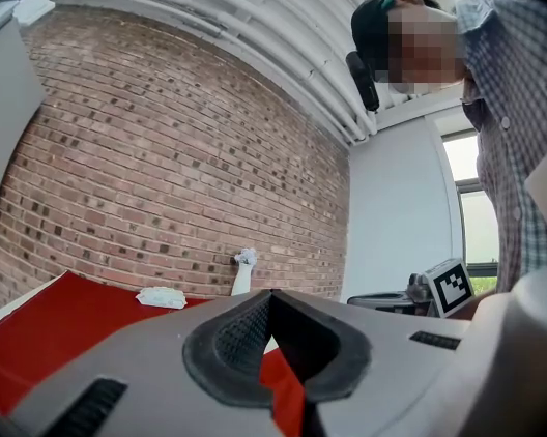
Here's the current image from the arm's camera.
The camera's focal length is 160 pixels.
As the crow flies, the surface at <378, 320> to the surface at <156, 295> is 73.4 cm.
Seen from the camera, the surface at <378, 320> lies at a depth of 5.8 cm.
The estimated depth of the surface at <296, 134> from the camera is 129.0 cm.
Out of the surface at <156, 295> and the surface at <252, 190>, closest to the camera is the surface at <156, 295>.
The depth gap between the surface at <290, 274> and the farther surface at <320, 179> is 31.3 cm.
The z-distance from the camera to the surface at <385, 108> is 147.4 cm.
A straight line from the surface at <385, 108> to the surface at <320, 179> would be 139.5 cm long.
